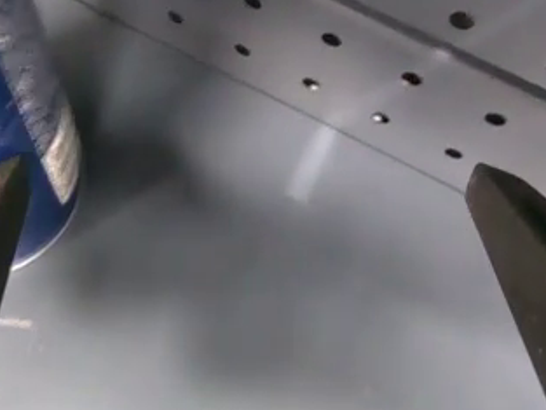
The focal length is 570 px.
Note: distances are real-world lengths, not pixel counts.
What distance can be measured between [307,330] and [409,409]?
41 mm

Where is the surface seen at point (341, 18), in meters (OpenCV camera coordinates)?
(0.019, -0.053, 0.164)

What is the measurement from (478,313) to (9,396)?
0.517ft

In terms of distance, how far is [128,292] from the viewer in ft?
0.608

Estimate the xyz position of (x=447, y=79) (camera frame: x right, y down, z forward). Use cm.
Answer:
(4.9, -3.6, 16.8)

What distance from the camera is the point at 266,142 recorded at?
209 mm

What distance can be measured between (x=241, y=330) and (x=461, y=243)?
0.085 m

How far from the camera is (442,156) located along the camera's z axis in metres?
0.202

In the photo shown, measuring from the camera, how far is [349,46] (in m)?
0.172

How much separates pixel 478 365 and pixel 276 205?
0.284ft

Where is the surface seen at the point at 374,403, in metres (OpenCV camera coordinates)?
(0.032, 0.064, 0.189)

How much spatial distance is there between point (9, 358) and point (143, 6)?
0.125 m

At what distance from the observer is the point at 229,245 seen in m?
0.196

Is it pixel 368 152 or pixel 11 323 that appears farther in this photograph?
pixel 368 152

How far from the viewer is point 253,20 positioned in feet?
0.593

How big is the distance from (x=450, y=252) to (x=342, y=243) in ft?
0.129

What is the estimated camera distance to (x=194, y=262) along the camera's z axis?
0.630ft

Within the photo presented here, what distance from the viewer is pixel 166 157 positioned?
0.200m

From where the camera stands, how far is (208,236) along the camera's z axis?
0.195 m
